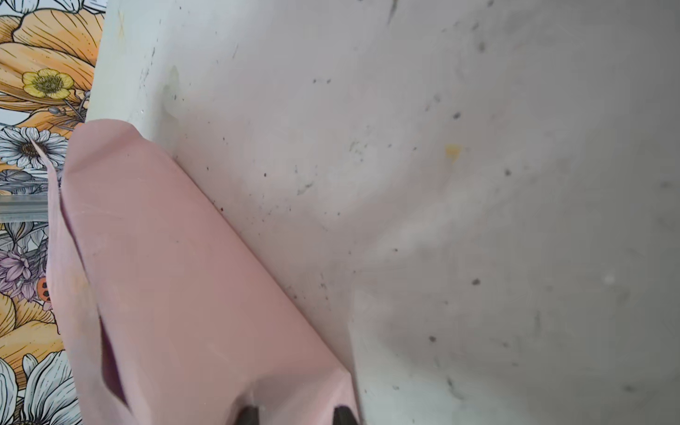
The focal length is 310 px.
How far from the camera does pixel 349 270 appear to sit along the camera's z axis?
12.6 centimetres

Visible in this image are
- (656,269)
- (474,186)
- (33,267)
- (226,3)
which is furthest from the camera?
(33,267)

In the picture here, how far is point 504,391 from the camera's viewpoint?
9.2cm

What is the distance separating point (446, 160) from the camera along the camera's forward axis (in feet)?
0.333

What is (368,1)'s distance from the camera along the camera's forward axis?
4.60 inches

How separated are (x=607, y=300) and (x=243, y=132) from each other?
0.156 meters

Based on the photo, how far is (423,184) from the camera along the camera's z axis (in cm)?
10.6

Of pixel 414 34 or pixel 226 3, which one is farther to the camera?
pixel 226 3

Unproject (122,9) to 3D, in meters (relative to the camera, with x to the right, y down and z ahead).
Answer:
(-0.204, -0.177, 0.285)

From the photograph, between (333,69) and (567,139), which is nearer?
(567,139)

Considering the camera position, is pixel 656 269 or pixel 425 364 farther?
pixel 425 364

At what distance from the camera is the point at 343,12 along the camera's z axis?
12.4 centimetres

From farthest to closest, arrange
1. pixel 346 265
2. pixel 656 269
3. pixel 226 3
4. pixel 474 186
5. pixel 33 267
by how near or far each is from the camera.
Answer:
1. pixel 33 267
2. pixel 226 3
3. pixel 346 265
4. pixel 474 186
5. pixel 656 269

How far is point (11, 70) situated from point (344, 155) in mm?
519

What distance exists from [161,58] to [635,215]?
27.8cm

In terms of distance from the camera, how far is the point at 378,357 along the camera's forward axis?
118 millimetres

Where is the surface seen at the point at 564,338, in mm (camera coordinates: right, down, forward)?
(55, 30, 84)

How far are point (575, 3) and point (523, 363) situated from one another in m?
0.082

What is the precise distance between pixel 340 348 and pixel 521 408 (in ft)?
0.212

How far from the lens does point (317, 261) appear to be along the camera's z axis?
137 millimetres

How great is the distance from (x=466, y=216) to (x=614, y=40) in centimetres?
4.5

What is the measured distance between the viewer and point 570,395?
8.3 cm

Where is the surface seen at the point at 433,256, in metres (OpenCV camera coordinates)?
(0.029, 0.014, 0.104)
